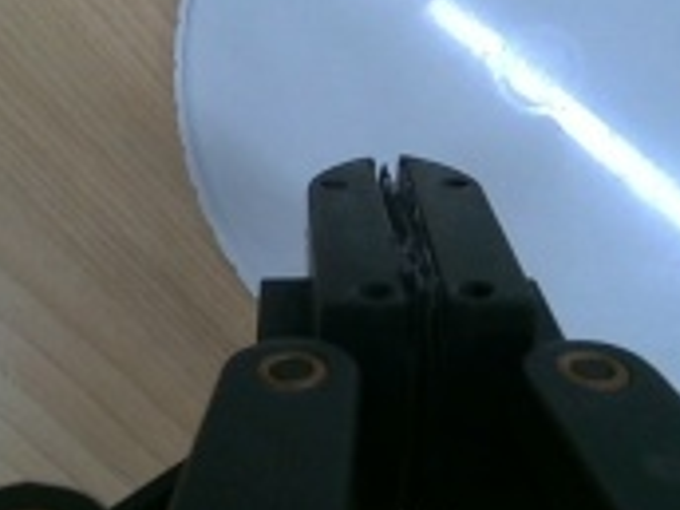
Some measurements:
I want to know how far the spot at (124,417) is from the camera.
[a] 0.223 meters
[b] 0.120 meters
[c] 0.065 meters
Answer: a
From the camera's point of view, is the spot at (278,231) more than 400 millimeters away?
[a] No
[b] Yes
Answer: a
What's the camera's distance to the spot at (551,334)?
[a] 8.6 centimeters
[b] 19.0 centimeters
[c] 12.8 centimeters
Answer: a
